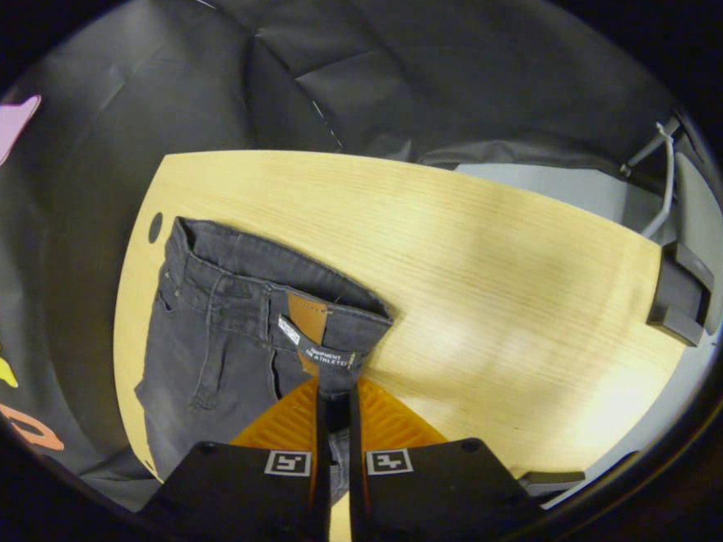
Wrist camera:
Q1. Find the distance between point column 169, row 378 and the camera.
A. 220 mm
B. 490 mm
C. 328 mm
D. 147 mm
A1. A

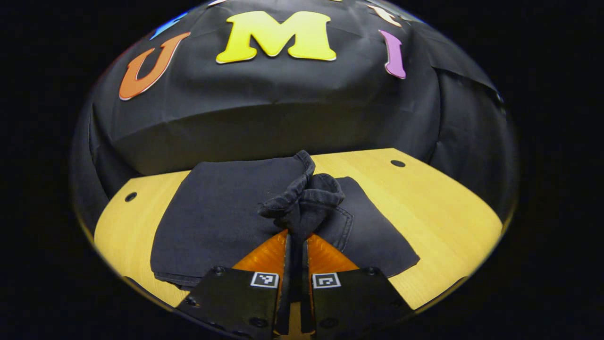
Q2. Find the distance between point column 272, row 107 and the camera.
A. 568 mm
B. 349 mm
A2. B

